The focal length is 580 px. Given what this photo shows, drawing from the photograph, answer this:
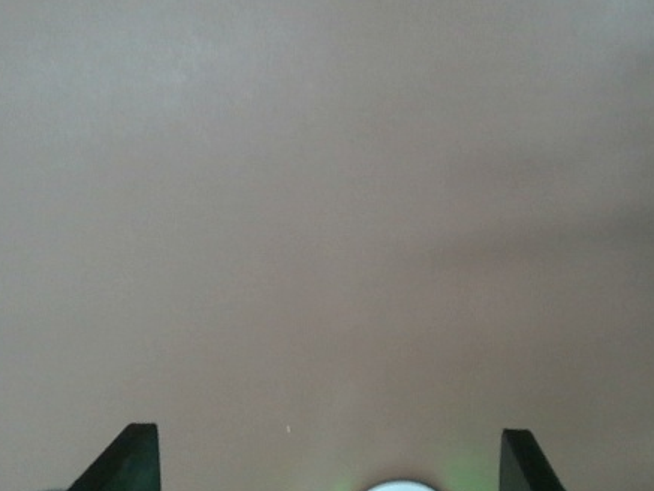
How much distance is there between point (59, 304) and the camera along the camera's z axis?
0.732 metres

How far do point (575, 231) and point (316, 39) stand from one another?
0.376 m

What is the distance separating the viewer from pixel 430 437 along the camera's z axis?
0.755 meters

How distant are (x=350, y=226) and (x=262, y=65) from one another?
209 mm

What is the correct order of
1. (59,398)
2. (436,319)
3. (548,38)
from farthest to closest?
(59,398)
(436,319)
(548,38)

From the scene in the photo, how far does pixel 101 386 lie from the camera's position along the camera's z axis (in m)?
0.758

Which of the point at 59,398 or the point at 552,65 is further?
the point at 59,398

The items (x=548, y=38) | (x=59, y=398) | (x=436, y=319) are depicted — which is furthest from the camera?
(x=59, y=398)

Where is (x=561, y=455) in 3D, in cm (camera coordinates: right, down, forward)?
(31.4, 28.1, 75.2)

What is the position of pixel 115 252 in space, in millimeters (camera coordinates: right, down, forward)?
(-252, 8, 713)

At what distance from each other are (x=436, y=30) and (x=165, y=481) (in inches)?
26.16

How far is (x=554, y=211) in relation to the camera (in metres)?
0.674

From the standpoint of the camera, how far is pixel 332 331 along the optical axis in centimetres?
72.4

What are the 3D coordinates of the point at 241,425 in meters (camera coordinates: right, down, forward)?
(-0.110, 0.234, 0.762)

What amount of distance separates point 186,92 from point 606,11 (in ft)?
1.565

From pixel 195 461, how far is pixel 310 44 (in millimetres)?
549

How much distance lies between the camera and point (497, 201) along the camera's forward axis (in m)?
0.674

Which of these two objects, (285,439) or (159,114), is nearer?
(159,114)

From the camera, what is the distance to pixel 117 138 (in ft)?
2.227

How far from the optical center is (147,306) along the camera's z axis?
28.64 inches

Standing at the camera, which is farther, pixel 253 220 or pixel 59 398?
pixel 59 398

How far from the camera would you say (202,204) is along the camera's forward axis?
69.3 cm

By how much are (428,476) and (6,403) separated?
0.557 m
